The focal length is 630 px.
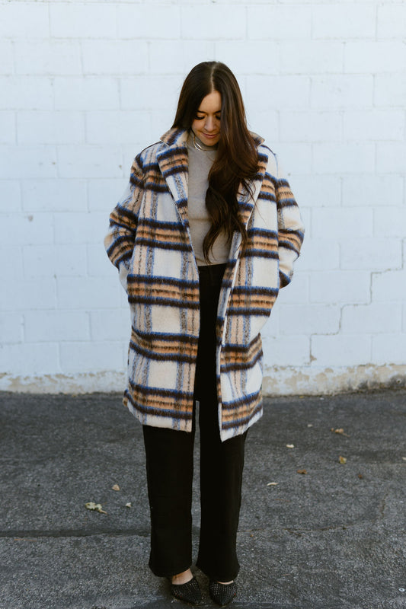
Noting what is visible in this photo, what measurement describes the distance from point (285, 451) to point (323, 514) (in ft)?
2.47

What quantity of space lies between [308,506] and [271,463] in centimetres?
52

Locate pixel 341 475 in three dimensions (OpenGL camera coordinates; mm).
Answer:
(754, -930, -3451)

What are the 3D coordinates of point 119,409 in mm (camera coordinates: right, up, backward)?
(-579, -736, -4430)

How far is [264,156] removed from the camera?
88.6 inches

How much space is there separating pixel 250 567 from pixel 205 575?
19 cm

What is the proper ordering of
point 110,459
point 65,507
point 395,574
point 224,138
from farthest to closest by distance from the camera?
point 110,459 → point 65,507 → point 395,574 → point 224,138

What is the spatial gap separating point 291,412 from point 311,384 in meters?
0.39

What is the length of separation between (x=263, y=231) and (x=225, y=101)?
0.46 meters

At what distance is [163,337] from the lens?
2.19 m

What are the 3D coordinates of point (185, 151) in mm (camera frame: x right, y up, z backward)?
(-61, 536, -2227)

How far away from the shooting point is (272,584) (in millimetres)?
2479

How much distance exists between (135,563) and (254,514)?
26.4 inches

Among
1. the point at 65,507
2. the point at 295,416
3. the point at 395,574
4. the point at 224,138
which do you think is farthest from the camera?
the point at 295,416

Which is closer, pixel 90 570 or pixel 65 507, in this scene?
pixel 90 570

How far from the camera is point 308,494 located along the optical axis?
3227 mm

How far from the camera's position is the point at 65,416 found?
4281 millimetres

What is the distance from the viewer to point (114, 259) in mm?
2365

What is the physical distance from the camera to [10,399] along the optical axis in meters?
4.57

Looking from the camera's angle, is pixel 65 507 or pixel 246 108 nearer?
pixel 65 507

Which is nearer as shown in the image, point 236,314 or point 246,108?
point 236,314

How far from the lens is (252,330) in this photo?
87.7 inches

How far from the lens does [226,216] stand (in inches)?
84.9
